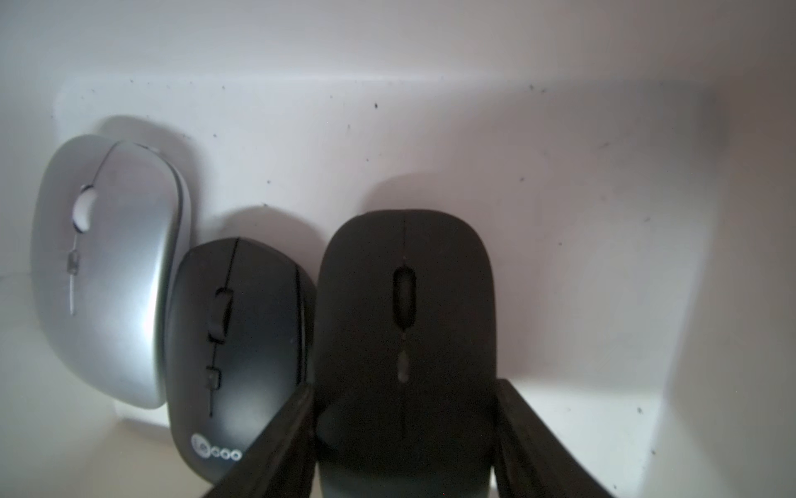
> how much to move the arm left or right and up or down so it lines up with the grey mouse at (112, 218)
In mm, please.
left by 103 millimeters, up by 52 millimeters
> What translation, sideways and vertical only, points the jaws at the black mouse at (404, 355) (mm)?
right by 1 millimeter, up by 26 millimeters
